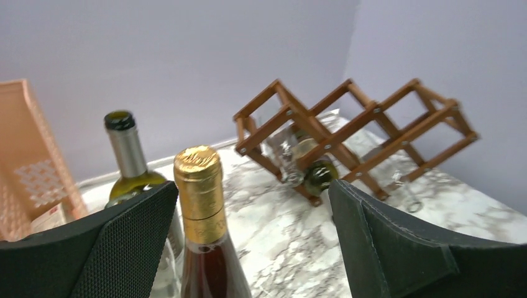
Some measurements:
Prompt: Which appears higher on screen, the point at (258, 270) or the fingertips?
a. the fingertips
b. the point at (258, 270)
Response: a. the fingertips

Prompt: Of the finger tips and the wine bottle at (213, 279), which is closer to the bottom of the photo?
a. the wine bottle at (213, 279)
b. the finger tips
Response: a. the wine bottle at (213, 279)

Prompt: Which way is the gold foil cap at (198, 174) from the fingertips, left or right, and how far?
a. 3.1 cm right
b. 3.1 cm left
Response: b. 3.1 cm left

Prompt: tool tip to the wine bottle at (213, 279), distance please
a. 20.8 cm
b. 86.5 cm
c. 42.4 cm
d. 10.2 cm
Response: d. 10.2 cm

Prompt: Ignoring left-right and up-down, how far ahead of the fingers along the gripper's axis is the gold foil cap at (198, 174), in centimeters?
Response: 0.7 cm

